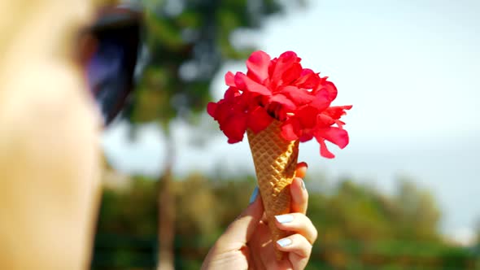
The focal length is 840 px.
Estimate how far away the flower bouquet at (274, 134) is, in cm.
68.6
